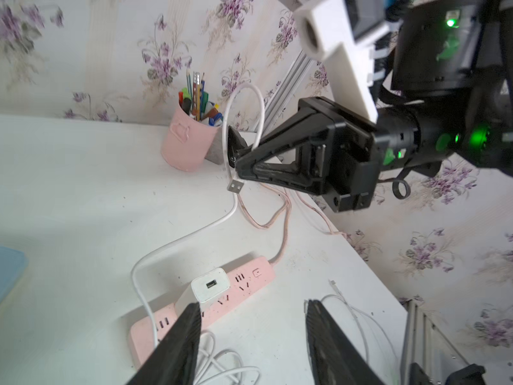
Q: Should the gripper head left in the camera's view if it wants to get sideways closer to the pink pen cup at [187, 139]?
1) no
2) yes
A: 2
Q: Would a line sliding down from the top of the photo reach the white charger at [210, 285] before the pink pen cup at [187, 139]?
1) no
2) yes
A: 1
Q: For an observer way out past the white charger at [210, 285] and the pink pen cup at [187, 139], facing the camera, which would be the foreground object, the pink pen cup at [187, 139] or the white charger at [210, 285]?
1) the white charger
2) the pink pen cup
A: 2
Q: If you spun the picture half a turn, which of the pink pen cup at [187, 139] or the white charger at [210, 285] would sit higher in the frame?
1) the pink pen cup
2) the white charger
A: 2
